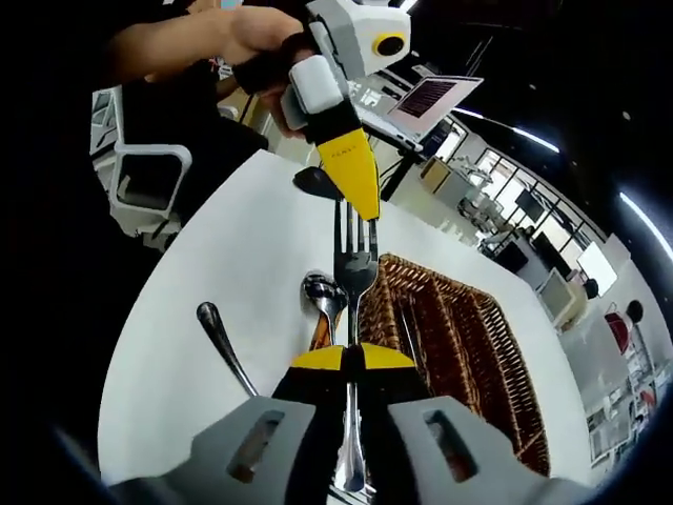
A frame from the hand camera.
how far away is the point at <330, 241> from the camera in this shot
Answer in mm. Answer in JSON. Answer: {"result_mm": 303}
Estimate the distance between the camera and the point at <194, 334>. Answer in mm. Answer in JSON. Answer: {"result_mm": 131}
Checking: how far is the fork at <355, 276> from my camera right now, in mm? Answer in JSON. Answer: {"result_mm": 130}
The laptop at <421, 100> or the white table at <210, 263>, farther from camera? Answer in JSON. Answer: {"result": "laptop"}
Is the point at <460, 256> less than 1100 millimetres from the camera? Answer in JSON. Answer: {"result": true}
